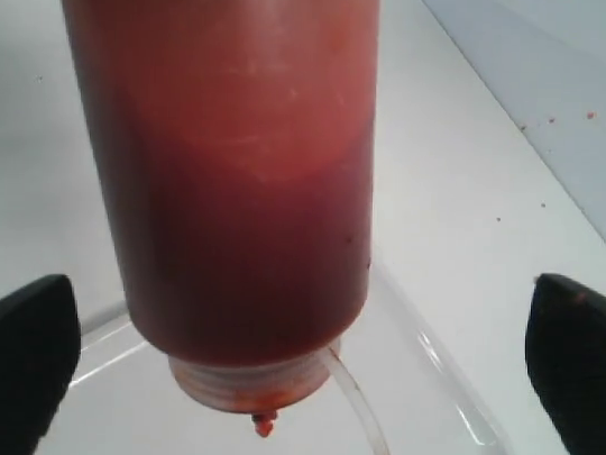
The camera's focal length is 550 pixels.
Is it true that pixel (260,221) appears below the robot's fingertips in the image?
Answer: no
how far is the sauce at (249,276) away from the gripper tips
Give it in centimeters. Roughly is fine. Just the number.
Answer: 3
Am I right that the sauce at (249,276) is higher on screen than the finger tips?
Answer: yes
